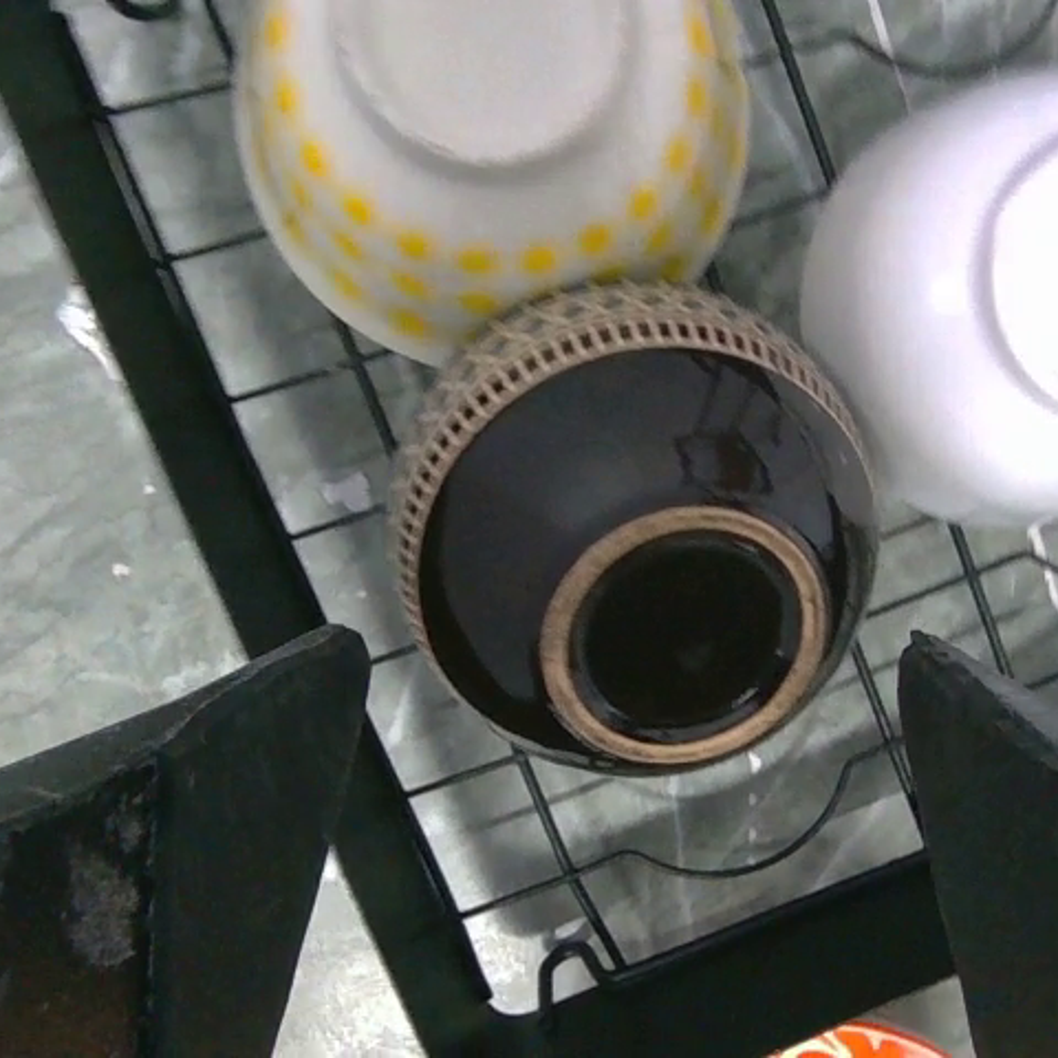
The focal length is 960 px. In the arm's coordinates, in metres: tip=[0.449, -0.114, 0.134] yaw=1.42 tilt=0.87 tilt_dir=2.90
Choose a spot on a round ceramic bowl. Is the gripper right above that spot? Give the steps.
Round ceramic bowl: at (633, 516)
Spot straight below the gripper: (620, 629)
Offset right in the picture ≈ 0.002 m
Offset up in the picture ≈ 0.021 m
Picture right, in the arm's axes = (cos(yaw), sin(yaw)) = (cos(1.42), sin(1.42)) = (0.150, 0.989)
Picture up, in the arm's axes = (-sin(yaw), cos(yaw)) = (-0.989, 0.150)
Move = offset right × picture right + offset up × picture up = 0.002 × (0.150, 0.989) + 0.021 × (-0.989, 0.150) = (-0.020, 0.005) m
Goal = tip + move = (0.449, -0.114) + (-0.020, 0.005) = (0.429, -0.109) m
Length of the move = √((-0.020)² + 0.005²) = 0.021 m
Lined up (within 0.02 m)? 0.021 ≥ 0.02, so no
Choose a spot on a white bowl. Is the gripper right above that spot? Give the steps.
White bowl: at (1043, 276)
Spot straight below the gripper: (620, 629)
Offset right in the picture ≈ 0.085 m
Offset up in the picture ≈ 0.071 m
Picture right, in the arm's axes = (cos(yaw), sin(yaw)) = (cos(1.42), sin(1.42)) = (0.150, 0.989)
Picture up, in the arm's axes = (-sin(yaw), cos(yaw)) = (-0.989, 0.150)
Move = offset right × picture right + offset up × picture up = 0.085 × (0.150, 0.989) + 0.071 × (-0.989, 0.150) = (-0.057, 0.095) m
Goal = tip + move = (0.449, -0.114) + (-0.057, 0.095) = (0.392, -0.019) m
Length of the move = √((-0.057)² + 0.095²) = 0.111 m
Lined up (within 0.02 m)? 0.111 ≥ 0.02, so no
